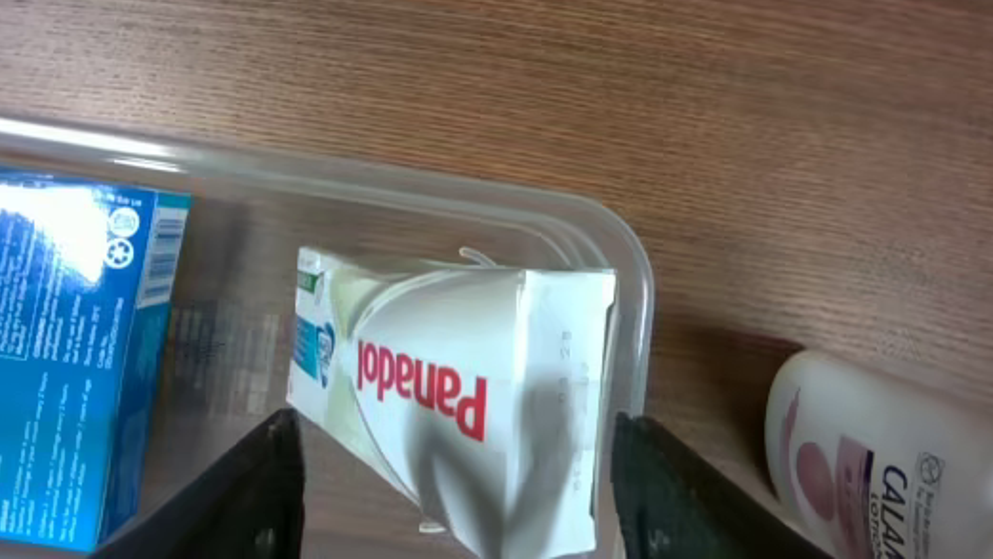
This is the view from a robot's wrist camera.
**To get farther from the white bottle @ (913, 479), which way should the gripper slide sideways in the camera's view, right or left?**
Left.

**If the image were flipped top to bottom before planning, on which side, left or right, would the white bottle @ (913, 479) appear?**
Right.

